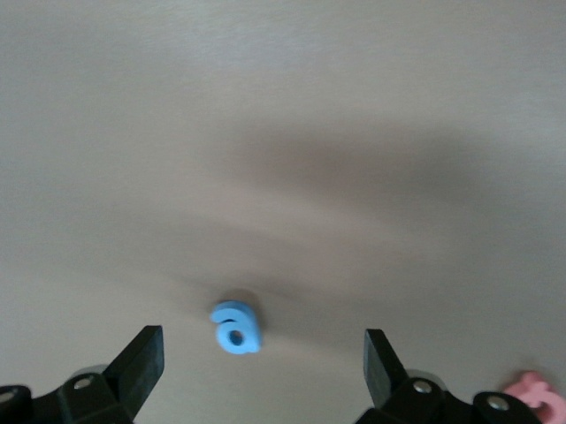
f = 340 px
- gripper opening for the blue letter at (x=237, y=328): 2.6 cm.
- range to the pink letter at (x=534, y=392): 19.2 cm.
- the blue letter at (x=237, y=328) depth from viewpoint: 20.2 cm.
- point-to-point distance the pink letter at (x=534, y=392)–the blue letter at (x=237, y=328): 17.3 cm.
